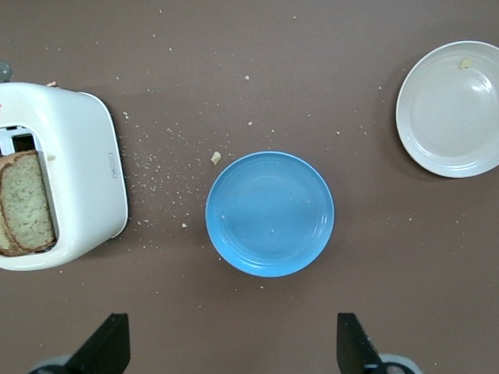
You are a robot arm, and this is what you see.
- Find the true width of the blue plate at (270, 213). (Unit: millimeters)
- approx. 199 millimetres
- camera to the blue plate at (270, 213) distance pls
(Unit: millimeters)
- approx. 566 millimetres
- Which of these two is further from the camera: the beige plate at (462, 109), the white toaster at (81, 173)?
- the beige plate
